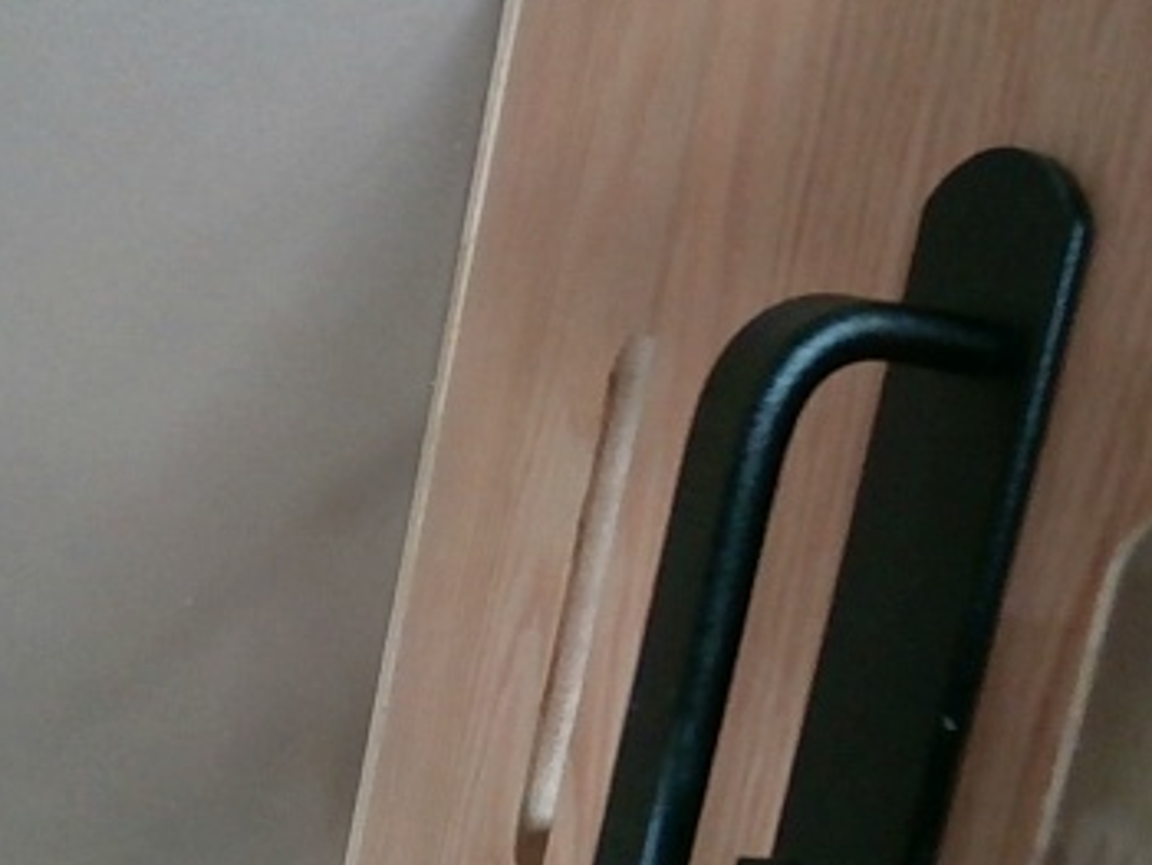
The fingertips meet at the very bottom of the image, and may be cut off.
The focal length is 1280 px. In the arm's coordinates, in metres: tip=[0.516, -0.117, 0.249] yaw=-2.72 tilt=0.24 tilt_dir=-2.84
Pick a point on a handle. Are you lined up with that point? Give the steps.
Handle: at (972, 340)
Going straight down, the gripper lands at: (218, 441)
Offset right in the image ~ 0.074 m
Offset up in the image ~ 0.061 m
Image right, in the arm's axes = (cos(yaw), sin(yaw)) = (cos(-2.72), sin(-2.72)) = (-0.912, -0.409)
Image up, in the arm's axes = (-sin(yaw), cos(yaw)) = (0.409, -0.912)
Move = offset right * image right + offset up * image up = 0.074 * (-0.912, -0.409) + 0.061 * (0.409, -0.912) = (-0.043, -0.086) m
Target = tip + move = (0.516, -0.117) + (-0.043, -0.086) = (0.473, -0.203) m
Length of the move = sqrt((-0.043)**2 + (-0.086)**2) = 0.096 m
Lined up (within 0.02 m)? 0.096 >= 0.02, so no
